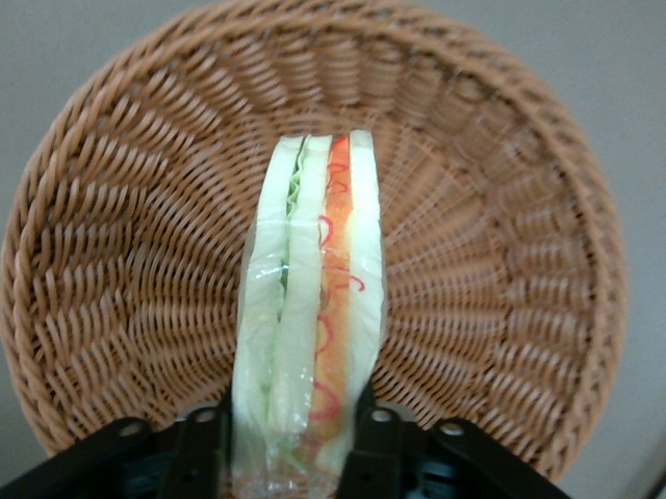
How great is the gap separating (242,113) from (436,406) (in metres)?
0.20

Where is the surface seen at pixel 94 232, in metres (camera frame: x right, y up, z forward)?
(-0.122, 0.011, 0.203)

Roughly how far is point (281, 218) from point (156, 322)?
128 millimetres

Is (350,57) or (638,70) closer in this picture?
(350,57)

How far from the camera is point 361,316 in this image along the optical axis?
0.14 metres

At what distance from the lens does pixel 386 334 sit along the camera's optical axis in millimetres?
233

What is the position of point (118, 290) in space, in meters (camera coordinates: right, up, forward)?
(-0.122, -0.020, 0.224)

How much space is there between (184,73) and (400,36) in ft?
0.31

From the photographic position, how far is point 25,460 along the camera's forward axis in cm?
24.9

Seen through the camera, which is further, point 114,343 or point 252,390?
point 114,343

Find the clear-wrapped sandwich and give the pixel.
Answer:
(317, 312)

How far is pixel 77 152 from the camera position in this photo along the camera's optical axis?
0.18m

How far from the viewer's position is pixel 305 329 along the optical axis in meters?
0.13

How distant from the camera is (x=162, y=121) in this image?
7.60 inches

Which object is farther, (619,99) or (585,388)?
(619,99)

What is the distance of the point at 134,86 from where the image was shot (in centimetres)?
17.3

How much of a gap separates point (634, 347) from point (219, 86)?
0.29 meters

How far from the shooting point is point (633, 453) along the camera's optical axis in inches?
10.44
